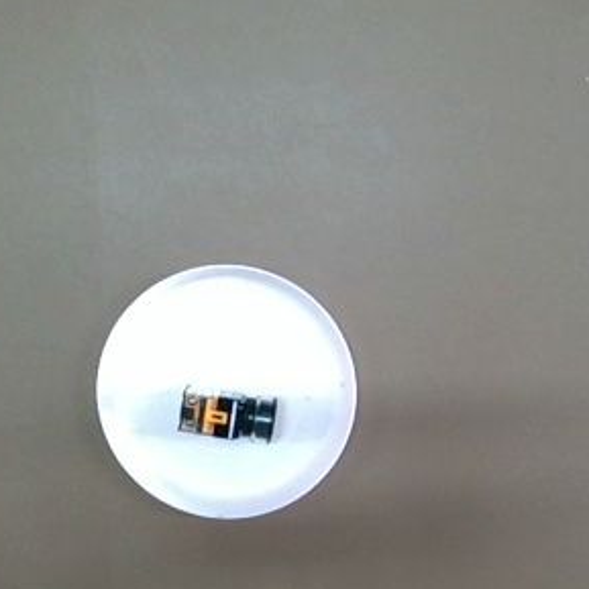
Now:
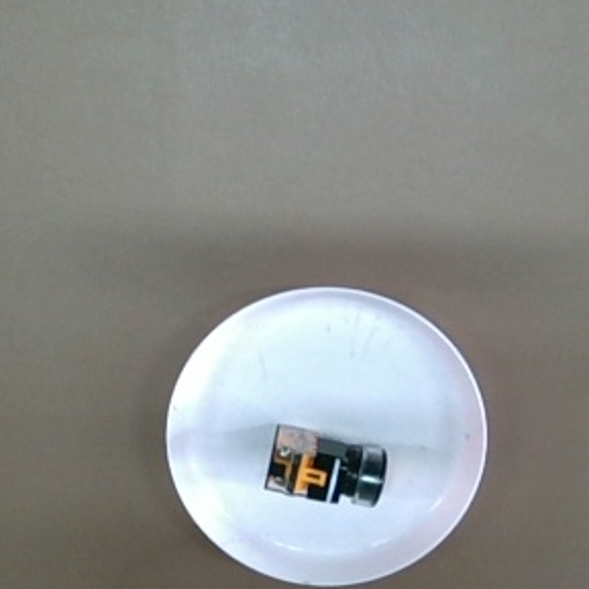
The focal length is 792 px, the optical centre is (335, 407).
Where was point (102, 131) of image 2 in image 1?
[39, 157]
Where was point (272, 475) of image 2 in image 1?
[183, 419]
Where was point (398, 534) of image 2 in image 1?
[291, 470]
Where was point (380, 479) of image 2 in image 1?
[271, 419]
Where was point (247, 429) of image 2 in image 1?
[164, 391]
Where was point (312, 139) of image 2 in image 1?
[201, 155]
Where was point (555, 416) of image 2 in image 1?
[411, 364]
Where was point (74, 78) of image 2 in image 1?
[16, 118]
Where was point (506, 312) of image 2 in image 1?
[363, 281]
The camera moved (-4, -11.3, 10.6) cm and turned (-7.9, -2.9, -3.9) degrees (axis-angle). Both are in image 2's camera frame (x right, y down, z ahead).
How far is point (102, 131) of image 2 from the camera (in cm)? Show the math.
In image 1: (39, 157)
Lens distortion: small
With the camera's turn undone = (39, 157) rotated by (7.9, 2.9, 3.9) degrees = (91, 17)
Shift in y = 17 - 131 = -114 px
Pixels from centre = 17 - 407 = -390 px
Depth = (focal length * move down - pixels from centre * move ahead) / shift = (792 * (-11.3) - (-390) * 10.6) / (-114) = (-8949.6 - (-4134)) / (-114) = -4815.6 / (-114) = 42.2 cm
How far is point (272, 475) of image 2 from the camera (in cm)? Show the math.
In image 1: (183, 419)
Lens distortion: small
With the camera's turn undone = (183, 419) rotated by (7.9, 2.9, 3.9) degrees = (226, 301)
Shift in y = 301 - 475 = -174 px
Pixels from centre = 301 - 407 = -106 px
Depth = (focal length * move down - pixels from centre * move ahead) / shift = (792 * (-11.3) - (-106) * 10.6) / (-174) = (-8949.6 - (-1123.6)) / (-174) = -7826 / (-174) = 45.0 cm
